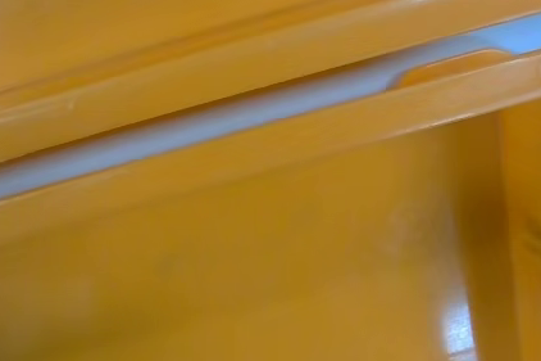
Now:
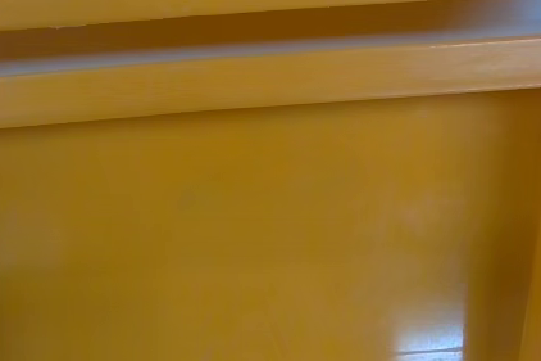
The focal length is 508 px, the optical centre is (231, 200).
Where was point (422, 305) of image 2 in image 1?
[426, 314]
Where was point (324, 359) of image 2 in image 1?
out of view
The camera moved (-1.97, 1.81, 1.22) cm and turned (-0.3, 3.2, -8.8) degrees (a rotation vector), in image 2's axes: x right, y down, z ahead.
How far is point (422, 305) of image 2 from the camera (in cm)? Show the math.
Match in image 1: (426, 314)
Lens distortion: small
With the camera's turn undone = (426, 314) rotated by (0.3, -3.2, 8.8) degrees = (375, 335)
Parallax in x = 375 - 422 = -47 px
Pixels from centre = 375 - 231 = 144 px
Depth = (focal length × move right - pixels from centre × move ahead) / parallax = (508 × (-1.97) - 144 × 1.22) / (-47) = (-1000.76 - 175.68) / (-47) = -1176.44 / (-47) = 25.0 cm
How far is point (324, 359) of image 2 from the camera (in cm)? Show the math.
Match in image 1: out of view, so can't triangulate
Estimated depth ≈ 25.7 cm
